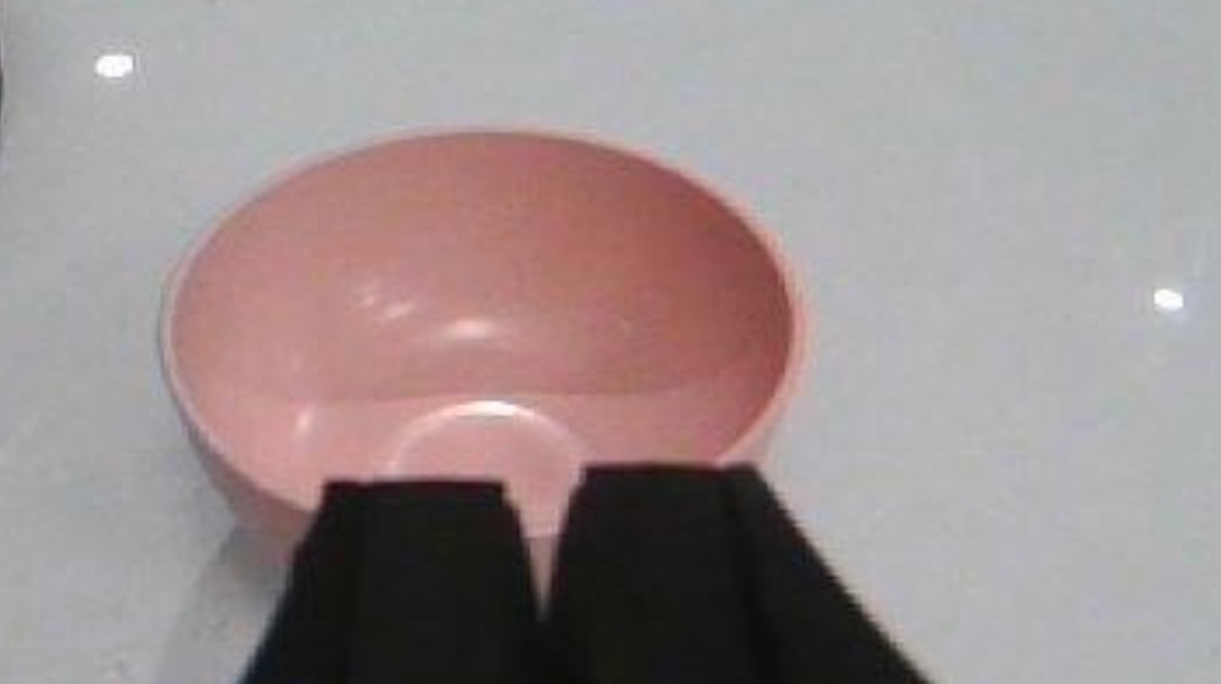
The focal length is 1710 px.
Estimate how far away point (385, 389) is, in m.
0.413
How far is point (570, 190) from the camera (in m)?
0.418
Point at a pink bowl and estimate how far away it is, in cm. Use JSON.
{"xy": [525, 312], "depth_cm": 42.3}
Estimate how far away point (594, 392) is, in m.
0.412
